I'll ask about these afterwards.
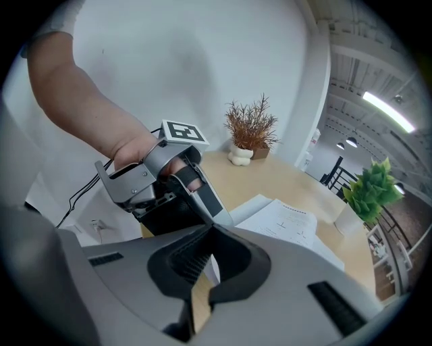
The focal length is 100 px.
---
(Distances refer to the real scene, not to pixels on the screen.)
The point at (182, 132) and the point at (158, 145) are 46 mm apart.
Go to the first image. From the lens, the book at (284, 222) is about 180 mm away.
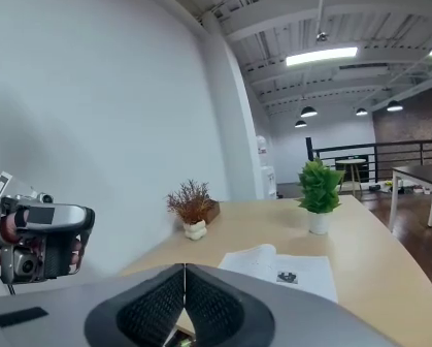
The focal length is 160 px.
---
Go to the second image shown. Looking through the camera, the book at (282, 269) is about 402 mm away.
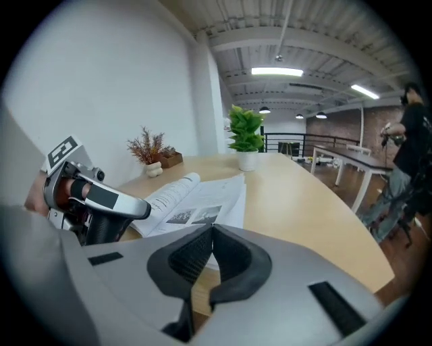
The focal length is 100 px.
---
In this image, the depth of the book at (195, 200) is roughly 270 mm.
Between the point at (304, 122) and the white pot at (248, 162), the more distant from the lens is the point at (304, 122).
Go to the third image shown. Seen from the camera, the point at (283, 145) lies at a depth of 2734 mm.
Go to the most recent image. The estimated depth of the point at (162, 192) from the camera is 257 mm.
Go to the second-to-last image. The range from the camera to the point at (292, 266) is 403 mm.
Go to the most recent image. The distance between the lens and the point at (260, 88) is 3388 mm.
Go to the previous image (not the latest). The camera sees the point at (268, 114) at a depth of 5515 mm.
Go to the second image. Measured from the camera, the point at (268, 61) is 3065 mm away.
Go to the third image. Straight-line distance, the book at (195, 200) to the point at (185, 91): 1427 mm.
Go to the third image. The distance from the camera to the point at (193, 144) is 1352 mm.
